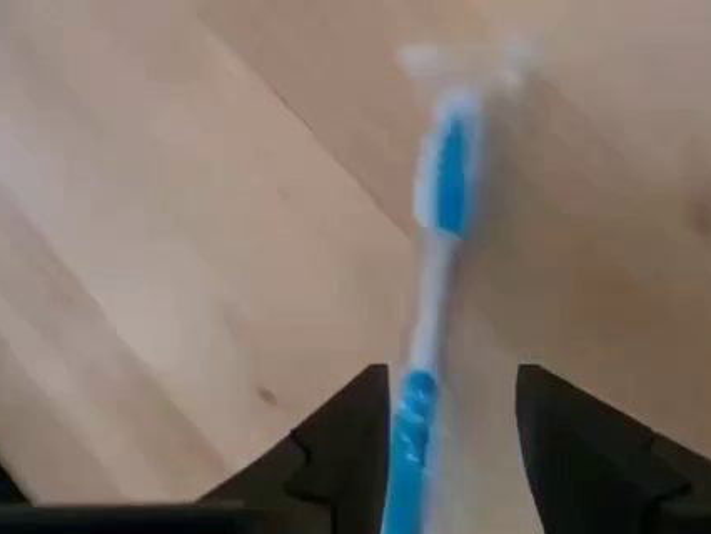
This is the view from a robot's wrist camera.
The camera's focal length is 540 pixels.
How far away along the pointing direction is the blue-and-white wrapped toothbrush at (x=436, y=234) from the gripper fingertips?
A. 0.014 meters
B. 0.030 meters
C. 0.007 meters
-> B
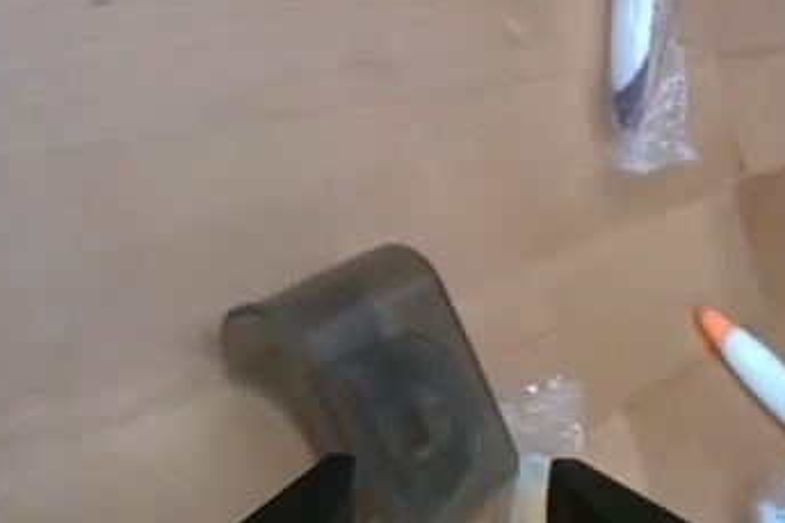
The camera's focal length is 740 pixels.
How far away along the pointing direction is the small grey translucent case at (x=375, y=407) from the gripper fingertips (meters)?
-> 0.015 meters
